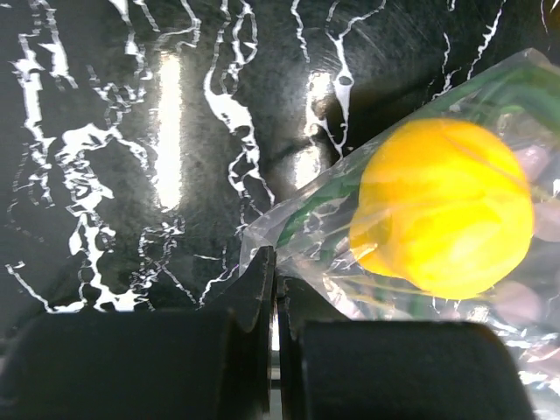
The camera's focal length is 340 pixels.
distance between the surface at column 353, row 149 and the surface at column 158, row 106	11.0 centimetres.
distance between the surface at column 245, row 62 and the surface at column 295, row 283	12.5 centimetres.
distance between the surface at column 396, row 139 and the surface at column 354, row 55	6.2 centimetres.
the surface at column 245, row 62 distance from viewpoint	17.4 centimetres.
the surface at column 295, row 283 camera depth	10.1 centimetres.
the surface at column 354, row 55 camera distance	17.7 centimetres.
